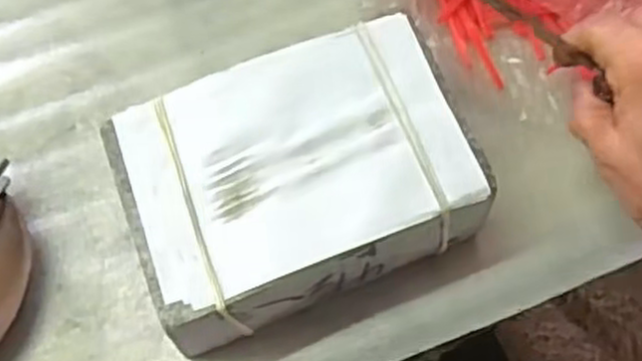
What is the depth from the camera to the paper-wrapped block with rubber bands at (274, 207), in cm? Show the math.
Edge pixels: (135, 246), (455, 113)
True size parallel to the image plane: about 15.6 cm
Apparent size = sqrt((455 - 135)^2 + (246 - 113)^2) = 347 px
Focal length: about 780 px
Distance from the camera = focal length * true size / apparent size = 780 * 15.6 / 347 = 35.1 cm
